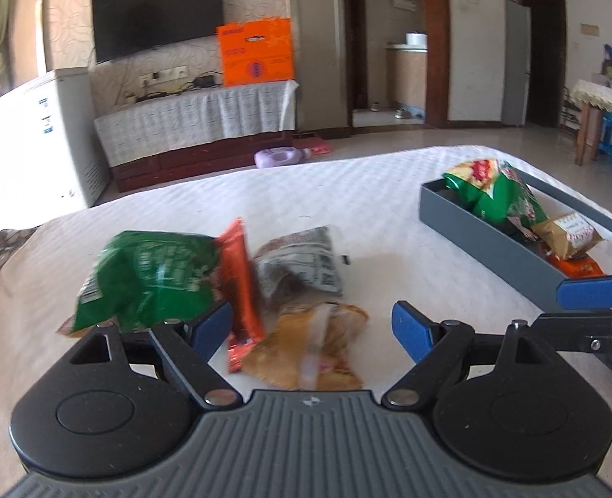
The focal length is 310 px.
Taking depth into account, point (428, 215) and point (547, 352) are 25.9 cm apart.
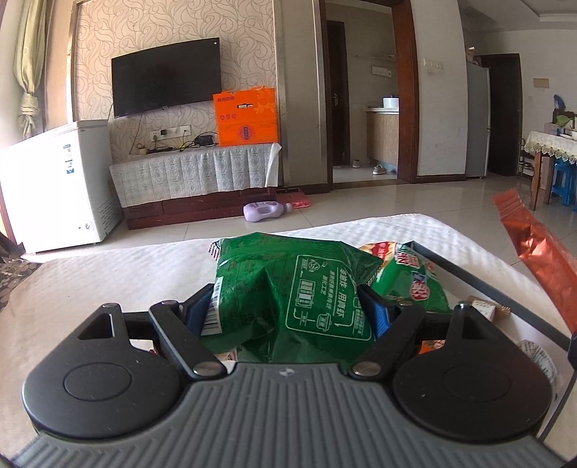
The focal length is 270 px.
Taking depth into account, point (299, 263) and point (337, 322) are 3.2 cm apart.
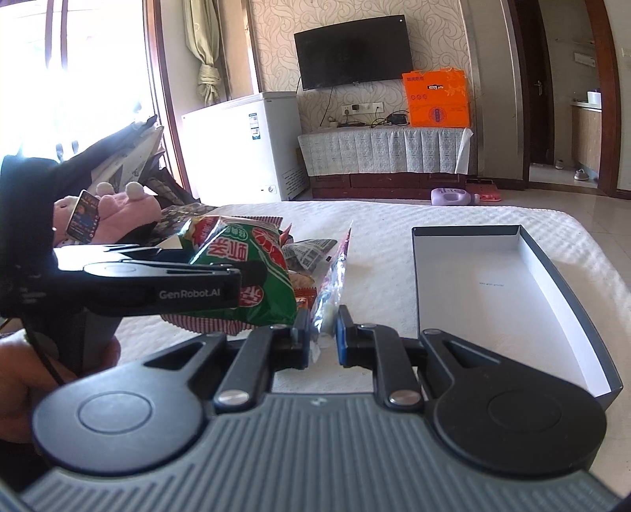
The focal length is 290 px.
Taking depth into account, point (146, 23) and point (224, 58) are 92.5 cm apart.
